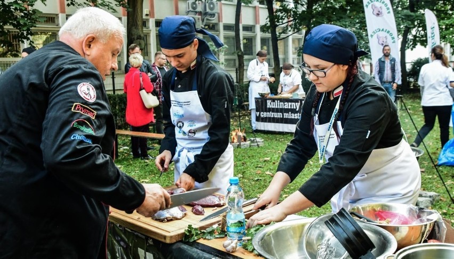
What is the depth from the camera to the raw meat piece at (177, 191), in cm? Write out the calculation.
Edge pixels: (168, 192), (185, 189)
Actual size across the view ≈ 10.8 cm
Apparent size = √((185 − 168)² + (192 − 189)²) = 17 px
Focal length ≈ 440 px
Depth = focal length × actual size / apparent size = 440 × 10.8 / 17 = 279.5 cm
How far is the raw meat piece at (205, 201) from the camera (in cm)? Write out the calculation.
Edge pixels: (189, 204), (226, 201)
Actual size across the view ≈ 23.1 cm
Apparent size = √((226 − 189)² + (204 − 201)²) = 37 px
Depth = focal length × actual size / apparent size = 440 × 23.1 / 37 = 274.7 cm
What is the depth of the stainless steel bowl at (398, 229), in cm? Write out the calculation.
Edge pixels: (349, 211), (440, 217)
Actual size across the view ≈ 36.9 cm
Apparent size = √((440 − 349)² + (217 − 211)²) = 91 px
Depth = focal length × actual size / apparent size = 440 × 36.9 / 91 = 178.4 cm
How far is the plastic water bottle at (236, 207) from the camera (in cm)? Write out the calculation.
Edge pixels: (237, 177), (237, 246)
Actual size across the view ≈ 33.3 cm
Apparent size = 246 − 177 = 69 px
Depth = focal length × actual size / apparent size = 440 × 33.3 / 69 = 212.3 cm
